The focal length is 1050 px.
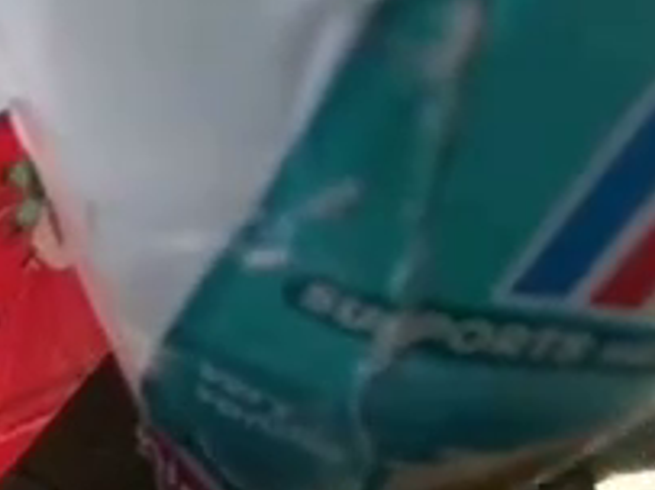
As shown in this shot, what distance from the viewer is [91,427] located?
0.264 feet

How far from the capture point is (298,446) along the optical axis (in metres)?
0.064

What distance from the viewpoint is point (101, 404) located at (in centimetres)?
8.5

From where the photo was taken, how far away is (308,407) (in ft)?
0.201

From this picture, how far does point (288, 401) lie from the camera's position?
0.061 metres

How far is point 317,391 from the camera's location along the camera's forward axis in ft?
0.197

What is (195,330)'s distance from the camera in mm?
58
